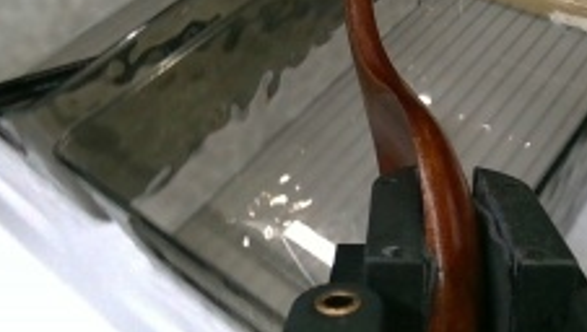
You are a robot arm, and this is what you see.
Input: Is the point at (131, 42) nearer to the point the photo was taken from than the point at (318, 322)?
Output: No
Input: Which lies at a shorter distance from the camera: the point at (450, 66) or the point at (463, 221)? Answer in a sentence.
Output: I'd say the point at (463, 221).
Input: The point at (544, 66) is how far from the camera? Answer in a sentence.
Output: That's 11.2 inches.
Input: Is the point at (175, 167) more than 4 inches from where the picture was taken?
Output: Yes
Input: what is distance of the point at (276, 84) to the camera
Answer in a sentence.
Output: It's 11.1 inches away.
